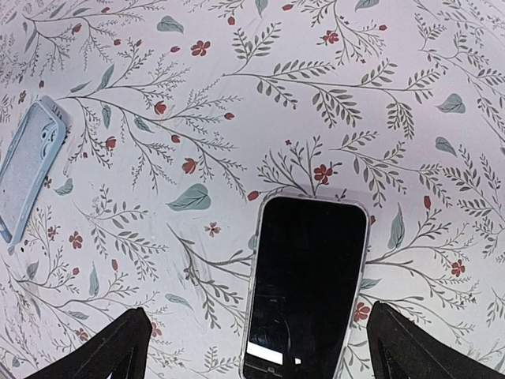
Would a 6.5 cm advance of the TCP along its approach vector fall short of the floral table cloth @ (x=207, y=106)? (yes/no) Yes
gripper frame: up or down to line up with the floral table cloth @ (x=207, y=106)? Up
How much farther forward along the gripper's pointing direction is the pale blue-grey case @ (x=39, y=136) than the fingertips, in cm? 15.4 cm
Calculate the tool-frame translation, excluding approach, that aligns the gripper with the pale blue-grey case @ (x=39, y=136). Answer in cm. Left by 22.1 cm, up by 4.5 cm
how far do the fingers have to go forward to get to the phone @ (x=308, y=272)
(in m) 0.067 m
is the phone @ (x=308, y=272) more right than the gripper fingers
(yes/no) Yes
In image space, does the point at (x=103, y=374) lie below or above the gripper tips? Below
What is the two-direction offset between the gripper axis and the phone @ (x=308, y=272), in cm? Right by 3.5 cm, down by 3.5 cm
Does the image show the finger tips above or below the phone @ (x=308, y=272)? Below
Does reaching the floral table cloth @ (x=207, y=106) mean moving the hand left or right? Left
